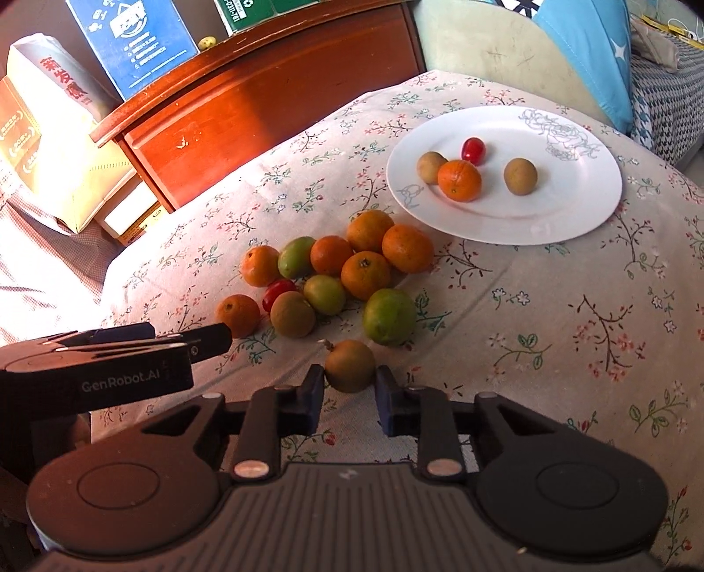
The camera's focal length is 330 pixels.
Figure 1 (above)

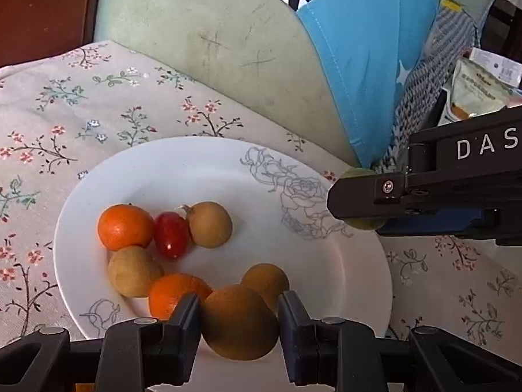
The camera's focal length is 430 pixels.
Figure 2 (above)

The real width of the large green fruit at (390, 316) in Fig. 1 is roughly 0.030 m.
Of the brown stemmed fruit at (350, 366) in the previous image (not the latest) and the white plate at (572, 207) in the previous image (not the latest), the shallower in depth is the brown stemmed fruit.
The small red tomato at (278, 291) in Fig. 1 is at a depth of 0.220 m.
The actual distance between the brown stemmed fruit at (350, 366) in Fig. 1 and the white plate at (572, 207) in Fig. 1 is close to 0.192 m.
